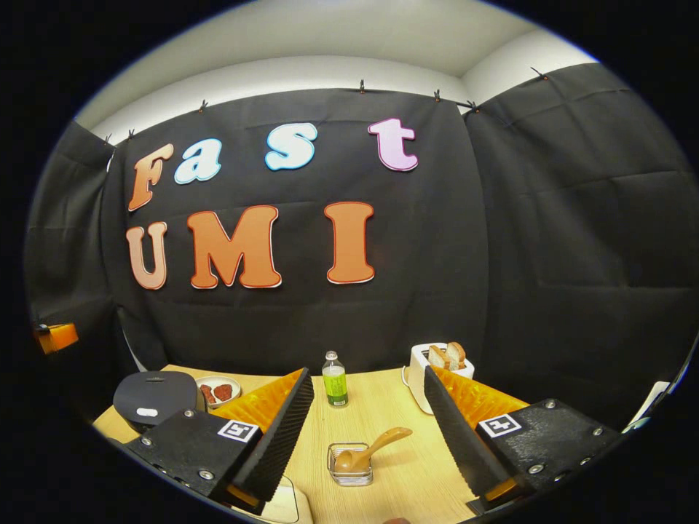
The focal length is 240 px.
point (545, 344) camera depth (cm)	52.5
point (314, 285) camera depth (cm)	77.6
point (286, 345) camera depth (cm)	77.5
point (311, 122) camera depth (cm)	74.5
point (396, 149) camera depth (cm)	78.5
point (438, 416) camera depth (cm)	9.4
